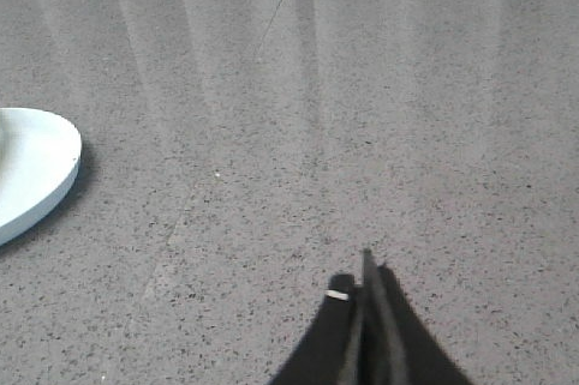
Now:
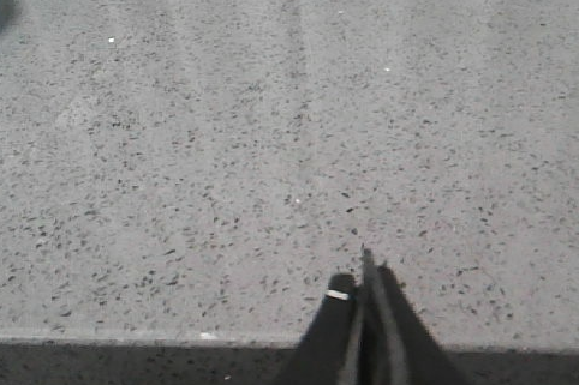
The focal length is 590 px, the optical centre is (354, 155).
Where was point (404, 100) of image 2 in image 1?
[416, 271]
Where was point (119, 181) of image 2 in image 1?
[201, 356]
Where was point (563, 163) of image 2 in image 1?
[539, 342]
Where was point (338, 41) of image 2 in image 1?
[361, 202]
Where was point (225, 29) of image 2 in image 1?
[269, 187]
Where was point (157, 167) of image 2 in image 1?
[228, 341]
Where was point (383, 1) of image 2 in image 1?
[398, 156]
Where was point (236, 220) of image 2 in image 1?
out of view
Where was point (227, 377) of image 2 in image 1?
out of view
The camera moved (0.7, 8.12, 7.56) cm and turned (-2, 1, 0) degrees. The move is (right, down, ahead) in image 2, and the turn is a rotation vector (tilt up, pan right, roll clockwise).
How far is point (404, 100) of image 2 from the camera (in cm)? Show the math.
Same point in image 1: (416, 271)
Lens distortion: small
Without the rotation = (416, 271) rotated by (2, -1, 0) degrees = (405, 250)
Shift in y = 250 − 100 = 150 px
Pixels from centre = 250 − 155 = 95 px
Depth = (focal length × move down − pixels from centre × move ahead) / shift = (590 × 8.12 − 95 × 7.56) / 150 = (4790.8 − 718.2) / 150 = 4072.6 / 150 = 27.2 cm
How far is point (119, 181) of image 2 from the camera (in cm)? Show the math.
Same point in image 1: (201, 356)
Lens distortion: small
Without the rotation = (201, 356) rotated by (2, -1, 0) degrees = (192, 334)
Shift in y = 334 − 181 = 153 px
Pixels from centre = 334 − 155 = 179 px
Depth = (focal length × move down − pixels from centre × move ahead) / shift = (590 × 8.12 − 179 × 7.56) / 153 = (4790.8 − 1353.24) / 153 = 3437.56 / 153 = 22.5 cm
